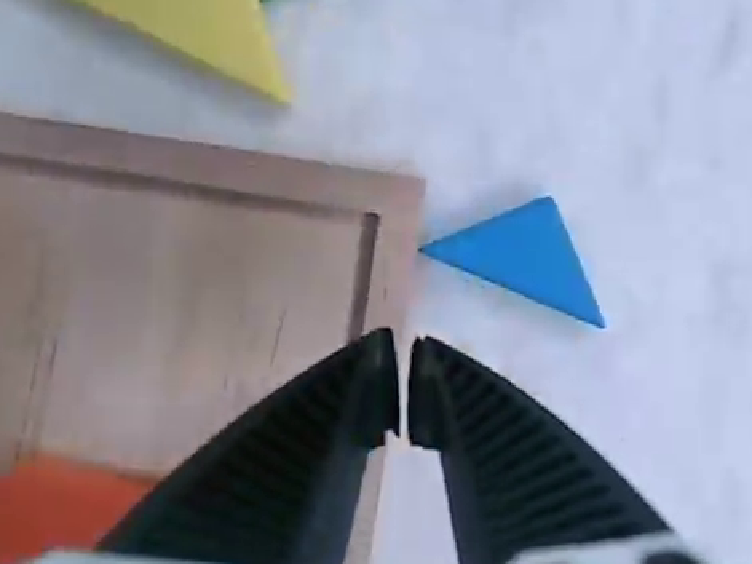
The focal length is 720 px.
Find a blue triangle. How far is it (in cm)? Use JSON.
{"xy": [522, 259], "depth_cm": 17.2}
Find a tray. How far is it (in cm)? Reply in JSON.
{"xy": [182, 152], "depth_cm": 17.8}
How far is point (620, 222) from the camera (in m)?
0.18
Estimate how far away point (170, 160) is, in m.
0.18
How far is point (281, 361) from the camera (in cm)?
18.0
